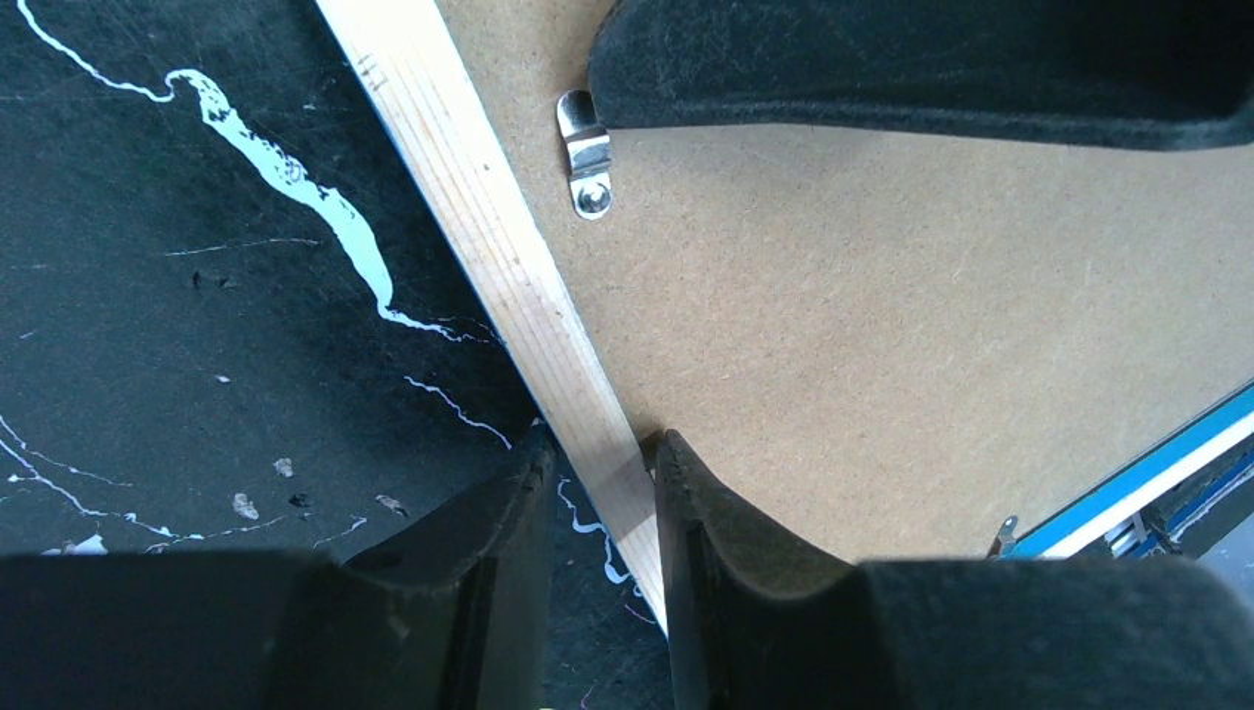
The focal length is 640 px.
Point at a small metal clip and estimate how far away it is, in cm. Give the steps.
Location: (586, 136)
Endpoints: (576, 91), (599, 218)
Size in the image = √((599 − 576)² + (218 − 91)²) = 129 px
True size ≈ 2.2 cm
Depth = focal length × true size / size in the image = 640 × 2.2 / 129 = 10.9 cm
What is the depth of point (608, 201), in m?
0.119
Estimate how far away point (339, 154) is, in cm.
10.9
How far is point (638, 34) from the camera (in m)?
0.090
